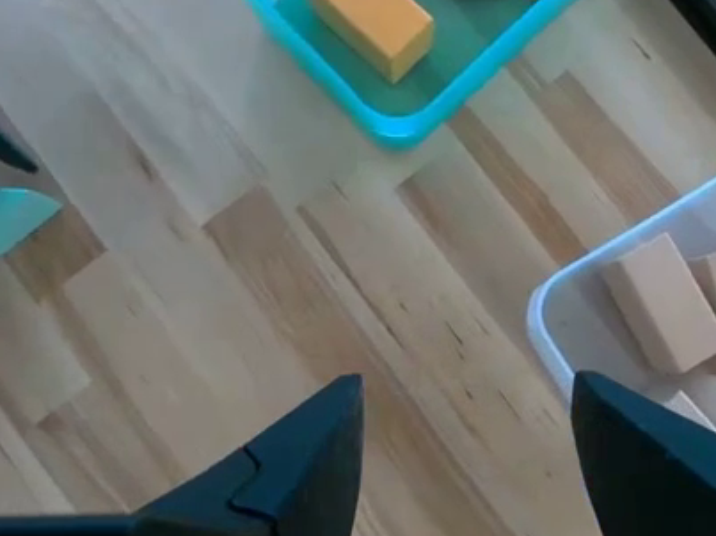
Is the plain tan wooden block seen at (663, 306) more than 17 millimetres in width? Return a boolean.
True
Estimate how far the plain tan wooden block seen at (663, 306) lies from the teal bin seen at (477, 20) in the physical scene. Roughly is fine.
About 178 millimetres
